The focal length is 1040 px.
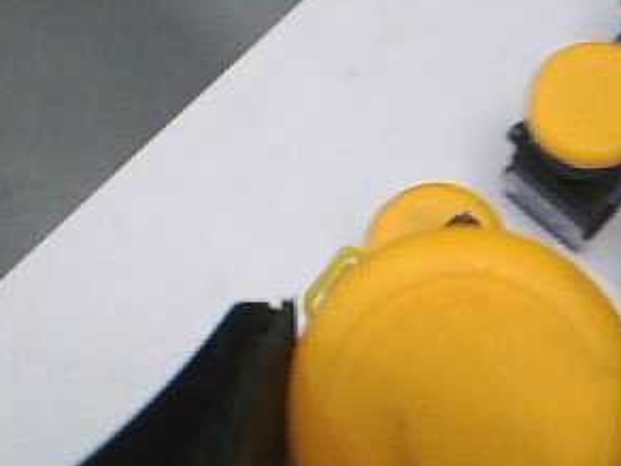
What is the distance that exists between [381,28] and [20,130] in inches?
37.51

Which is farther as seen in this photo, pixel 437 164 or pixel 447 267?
pixel 437 164

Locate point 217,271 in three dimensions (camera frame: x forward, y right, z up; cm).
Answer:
(35.8, -3.0, -1.2)

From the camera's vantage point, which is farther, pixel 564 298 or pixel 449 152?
pixel 449 152

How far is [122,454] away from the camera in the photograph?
0.294 ft

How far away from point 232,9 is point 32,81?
0.247 m

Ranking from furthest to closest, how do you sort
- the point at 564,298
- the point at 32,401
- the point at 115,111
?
the point at 115,111
the point at 32,401
the point at 564,298

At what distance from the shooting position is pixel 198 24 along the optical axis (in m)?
1.277

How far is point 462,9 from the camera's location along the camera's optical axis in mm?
378

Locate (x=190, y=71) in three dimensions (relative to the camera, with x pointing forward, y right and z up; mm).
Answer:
(1257, -142, 192)

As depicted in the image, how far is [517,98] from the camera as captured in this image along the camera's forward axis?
36.4 cm

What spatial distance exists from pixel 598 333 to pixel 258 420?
0.037 m

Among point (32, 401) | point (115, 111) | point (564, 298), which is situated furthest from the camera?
point (115, 111)

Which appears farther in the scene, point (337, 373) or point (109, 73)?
point (109, 73)

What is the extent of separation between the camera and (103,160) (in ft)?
4.051

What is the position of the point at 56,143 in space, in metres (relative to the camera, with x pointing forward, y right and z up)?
(1.250, -0.288, 0.105)

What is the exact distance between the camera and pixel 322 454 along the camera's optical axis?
11.0cm

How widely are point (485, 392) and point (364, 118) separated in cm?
26.8

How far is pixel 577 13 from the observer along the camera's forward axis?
37.1cm

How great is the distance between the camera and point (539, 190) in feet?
1.058

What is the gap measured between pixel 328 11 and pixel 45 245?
0.128 metres

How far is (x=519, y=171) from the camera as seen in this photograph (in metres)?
0.324

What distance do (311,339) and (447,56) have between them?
27.4cm
